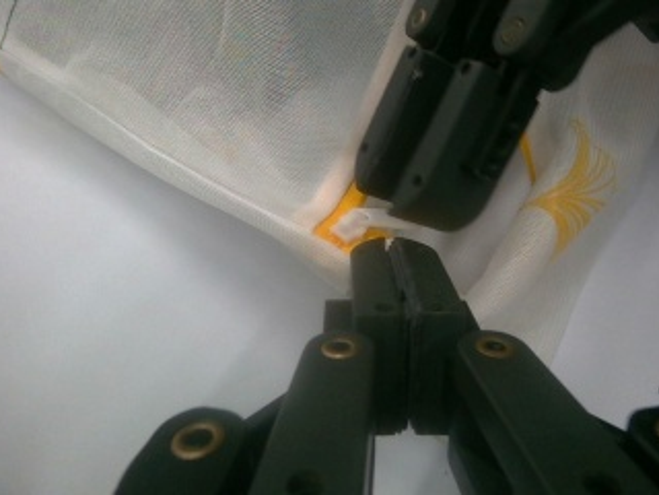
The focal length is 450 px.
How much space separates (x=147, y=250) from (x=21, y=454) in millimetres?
74

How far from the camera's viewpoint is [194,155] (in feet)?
0.561

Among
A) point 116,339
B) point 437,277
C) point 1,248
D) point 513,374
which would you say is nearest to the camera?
point 513,374

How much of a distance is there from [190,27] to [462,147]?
0.134 meters

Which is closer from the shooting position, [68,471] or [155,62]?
[68,471]

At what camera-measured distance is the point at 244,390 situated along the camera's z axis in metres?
0.136

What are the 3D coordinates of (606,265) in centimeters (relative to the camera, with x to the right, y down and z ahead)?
(9.6, 0.6, 15.0)

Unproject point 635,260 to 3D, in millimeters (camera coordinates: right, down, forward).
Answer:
(106, 5, 150)

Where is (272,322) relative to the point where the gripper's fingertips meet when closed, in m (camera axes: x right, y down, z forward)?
(-0.032, 0.017, 0.036)

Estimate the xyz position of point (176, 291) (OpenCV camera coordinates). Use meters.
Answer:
(-0.054, 0.016, 0.160)

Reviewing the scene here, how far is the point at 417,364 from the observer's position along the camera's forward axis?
7.6 centimetres

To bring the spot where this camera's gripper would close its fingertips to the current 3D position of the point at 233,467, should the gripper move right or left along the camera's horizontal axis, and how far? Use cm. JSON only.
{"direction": "left", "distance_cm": 2.5}

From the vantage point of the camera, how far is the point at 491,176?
0.102 m

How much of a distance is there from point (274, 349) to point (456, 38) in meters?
0.102

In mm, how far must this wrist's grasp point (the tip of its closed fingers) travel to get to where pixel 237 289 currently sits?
64

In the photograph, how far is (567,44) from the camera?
0.088 metres

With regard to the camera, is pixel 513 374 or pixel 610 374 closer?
pixel 513 374

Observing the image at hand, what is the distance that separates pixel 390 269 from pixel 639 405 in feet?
0.299

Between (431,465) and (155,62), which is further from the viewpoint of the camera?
(155,62)

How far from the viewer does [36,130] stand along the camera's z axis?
0.221 m

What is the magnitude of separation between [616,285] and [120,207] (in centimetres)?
18.9

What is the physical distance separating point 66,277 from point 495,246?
0.157 metres

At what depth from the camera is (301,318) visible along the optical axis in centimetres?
14.8

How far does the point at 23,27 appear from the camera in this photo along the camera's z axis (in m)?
0.195

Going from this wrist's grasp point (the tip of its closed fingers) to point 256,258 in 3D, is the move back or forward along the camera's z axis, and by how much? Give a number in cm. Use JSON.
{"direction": "forward", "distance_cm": 5.1}

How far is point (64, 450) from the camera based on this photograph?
13.1cm

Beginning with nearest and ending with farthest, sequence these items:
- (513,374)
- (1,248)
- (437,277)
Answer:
(513,374), (437,277), (1,248)
